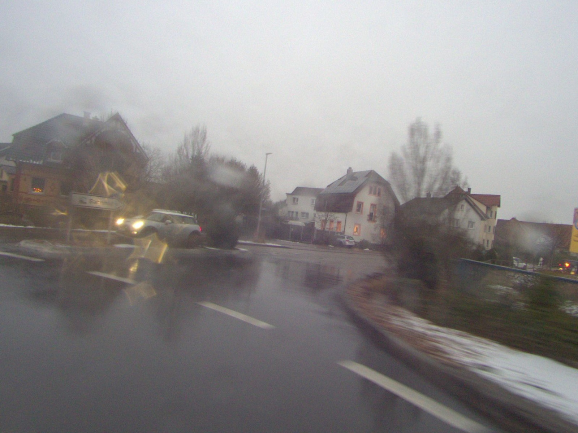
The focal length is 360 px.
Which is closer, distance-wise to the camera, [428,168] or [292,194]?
[428,168]

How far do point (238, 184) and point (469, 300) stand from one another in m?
34.5

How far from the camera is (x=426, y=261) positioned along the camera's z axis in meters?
10.1

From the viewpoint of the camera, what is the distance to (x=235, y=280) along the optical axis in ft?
52.8

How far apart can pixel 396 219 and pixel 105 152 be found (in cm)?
1717

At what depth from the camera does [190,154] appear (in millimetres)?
23437

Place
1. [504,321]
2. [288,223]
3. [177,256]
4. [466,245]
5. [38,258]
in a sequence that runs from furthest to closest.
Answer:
[288,223] > [466,245] > [177,256] > [38,258] > [504,321]

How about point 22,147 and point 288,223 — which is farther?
point 288,223

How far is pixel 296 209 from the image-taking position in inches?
2831

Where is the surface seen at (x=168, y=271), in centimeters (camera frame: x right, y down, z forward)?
(-444, 198, 1352)

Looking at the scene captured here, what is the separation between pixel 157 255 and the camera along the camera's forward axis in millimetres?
12749

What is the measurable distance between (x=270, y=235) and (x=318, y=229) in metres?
12.9

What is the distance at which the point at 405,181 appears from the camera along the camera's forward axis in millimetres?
12814

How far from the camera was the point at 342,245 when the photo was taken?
4299 centimetres

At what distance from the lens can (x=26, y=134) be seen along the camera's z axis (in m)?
34.6

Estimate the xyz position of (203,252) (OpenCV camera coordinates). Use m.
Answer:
(-3.44, 1.40, 14.65)

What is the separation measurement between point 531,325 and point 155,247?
38.1ft

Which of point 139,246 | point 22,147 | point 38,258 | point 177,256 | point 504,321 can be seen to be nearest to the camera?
point 504,321

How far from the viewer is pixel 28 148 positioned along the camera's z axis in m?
33.7

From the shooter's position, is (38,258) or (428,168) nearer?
(38,258)

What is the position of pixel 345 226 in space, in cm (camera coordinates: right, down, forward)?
(775, 128, 4837)

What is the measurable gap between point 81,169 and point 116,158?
75.0 inches

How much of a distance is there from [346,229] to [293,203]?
2592 cm
